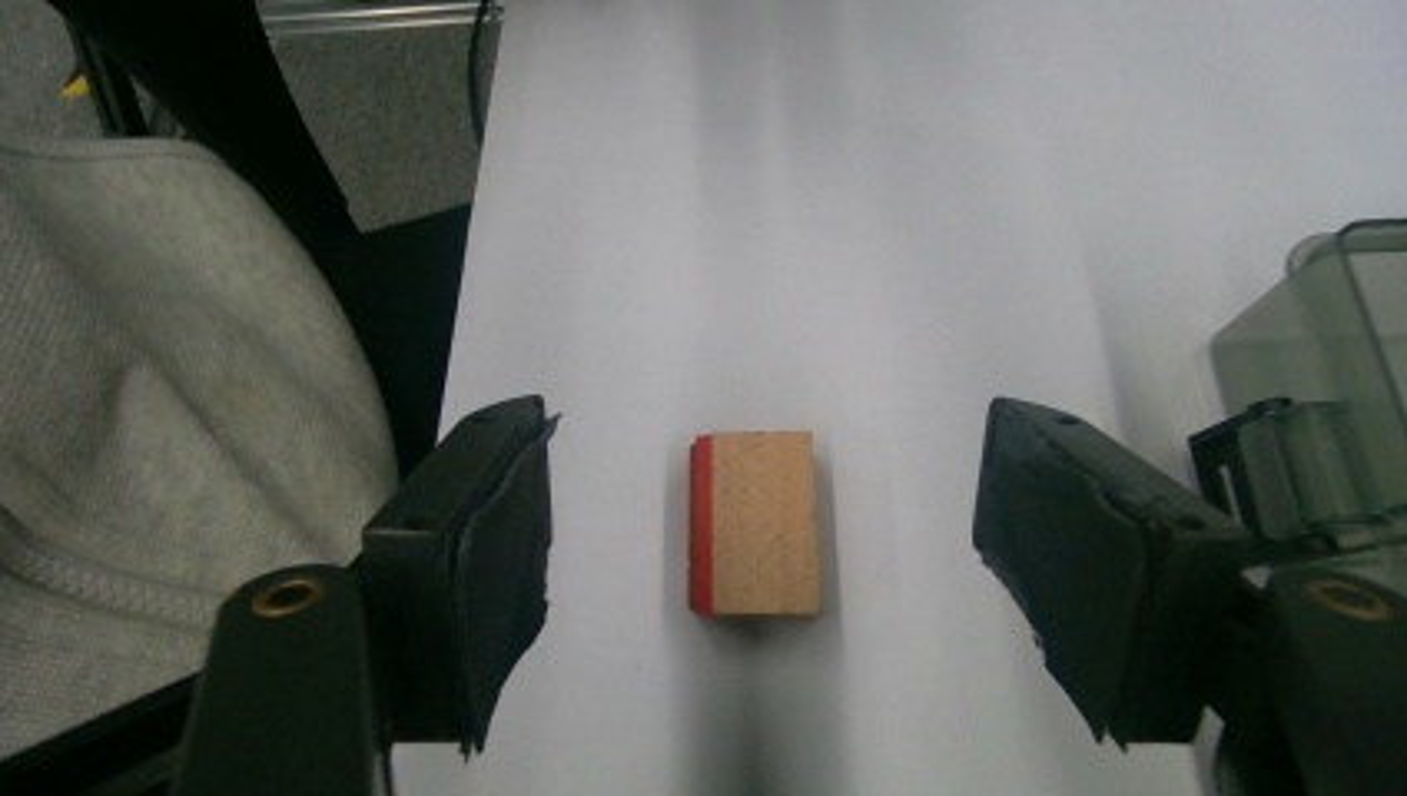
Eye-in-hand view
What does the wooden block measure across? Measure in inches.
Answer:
About 0.9 inches
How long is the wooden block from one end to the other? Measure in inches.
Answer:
About 1.4 inches
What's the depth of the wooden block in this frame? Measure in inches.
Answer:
About 5.4 inches
